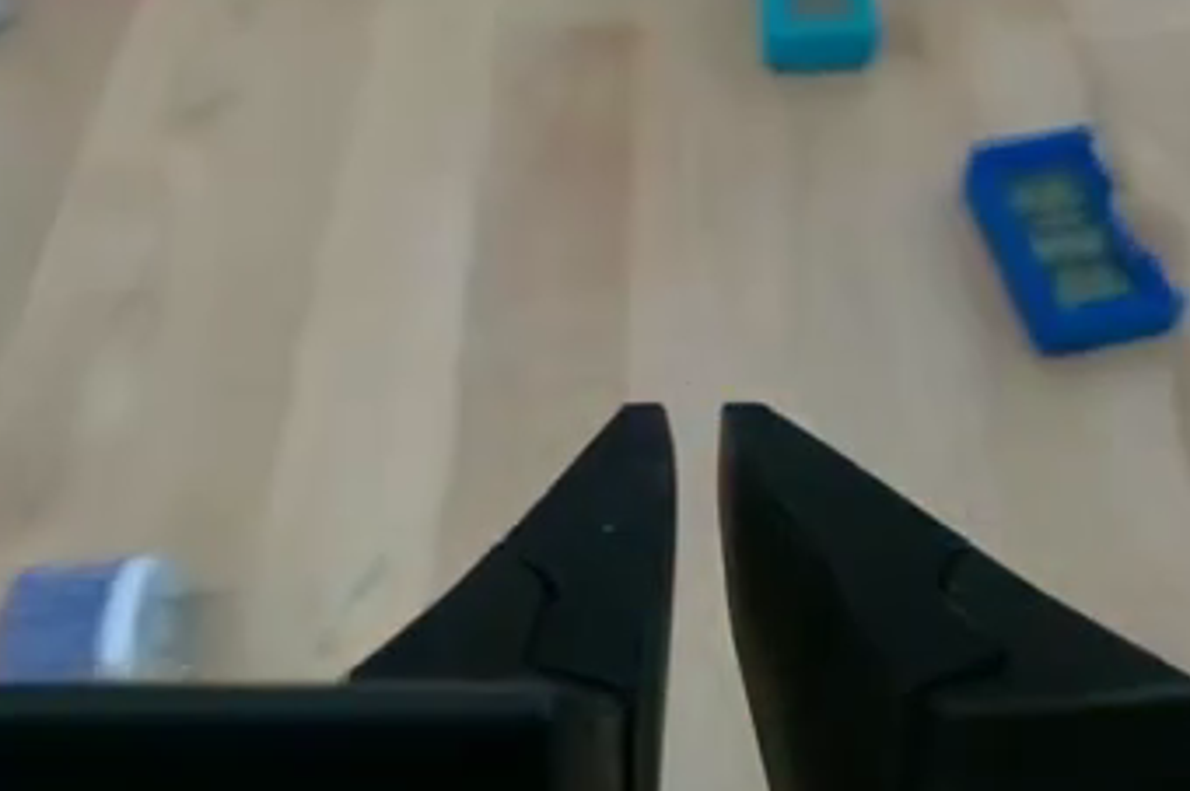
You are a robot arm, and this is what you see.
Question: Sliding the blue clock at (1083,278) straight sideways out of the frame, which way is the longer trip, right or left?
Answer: Left.

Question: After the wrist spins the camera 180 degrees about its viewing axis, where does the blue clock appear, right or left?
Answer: Left.

